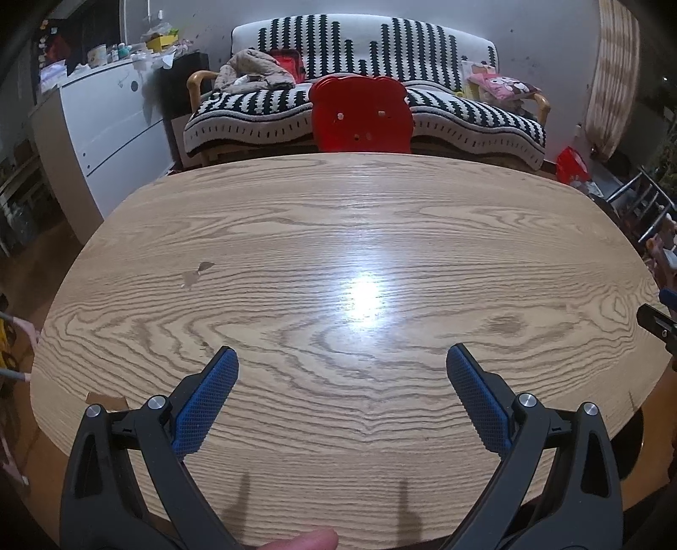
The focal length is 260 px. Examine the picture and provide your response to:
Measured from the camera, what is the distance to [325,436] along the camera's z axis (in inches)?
6.08

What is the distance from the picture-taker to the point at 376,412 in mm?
166

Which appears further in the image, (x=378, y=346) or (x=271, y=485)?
(x=378, y=346)

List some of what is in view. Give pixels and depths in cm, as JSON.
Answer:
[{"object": "wooden bench", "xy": [339, 237], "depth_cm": 28.9}, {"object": "small dark scrap", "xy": [207, 266], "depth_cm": 25.9}]

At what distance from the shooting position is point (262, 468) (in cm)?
13.6

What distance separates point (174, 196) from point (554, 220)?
668 mm

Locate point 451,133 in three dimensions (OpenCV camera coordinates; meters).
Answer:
(0.447, -0.565, 0.858)

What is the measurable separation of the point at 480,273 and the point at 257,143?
3.112 feet

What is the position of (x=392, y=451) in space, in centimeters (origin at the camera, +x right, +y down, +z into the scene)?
(3.7, 12.1, 14.6)

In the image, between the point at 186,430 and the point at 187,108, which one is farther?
the point at 187,108

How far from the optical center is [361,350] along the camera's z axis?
7.87 inches

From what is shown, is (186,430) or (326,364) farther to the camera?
(326,364)

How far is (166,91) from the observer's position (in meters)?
1.005

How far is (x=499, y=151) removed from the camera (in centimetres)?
89.0

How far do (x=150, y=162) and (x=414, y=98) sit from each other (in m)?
1.394

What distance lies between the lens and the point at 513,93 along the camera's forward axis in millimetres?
815

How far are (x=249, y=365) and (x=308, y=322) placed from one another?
0.201ft

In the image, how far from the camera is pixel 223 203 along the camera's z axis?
1.122ft
